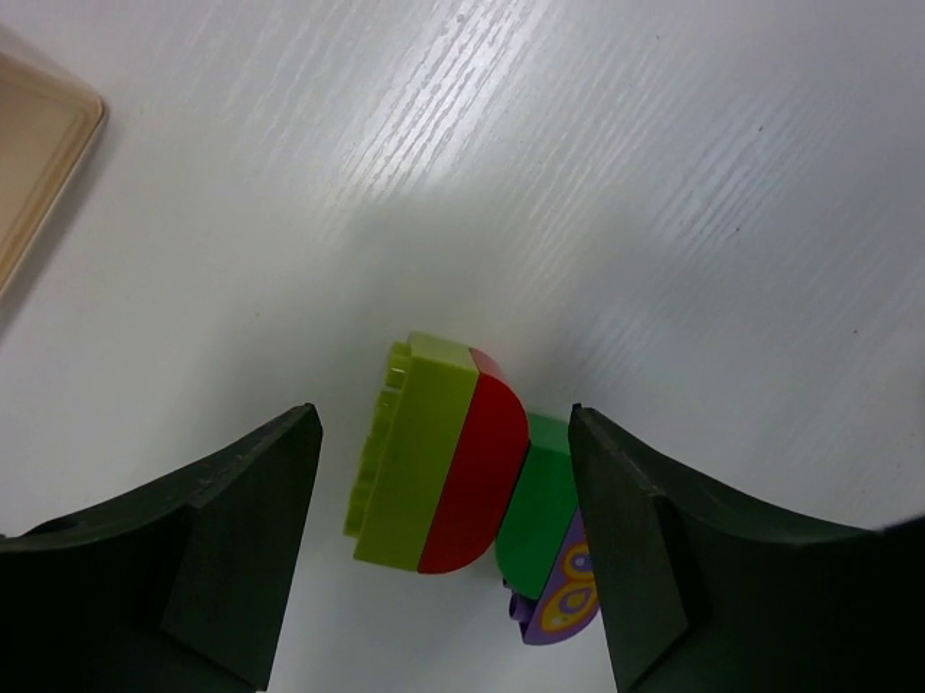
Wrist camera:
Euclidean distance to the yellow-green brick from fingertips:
0.7 cm.
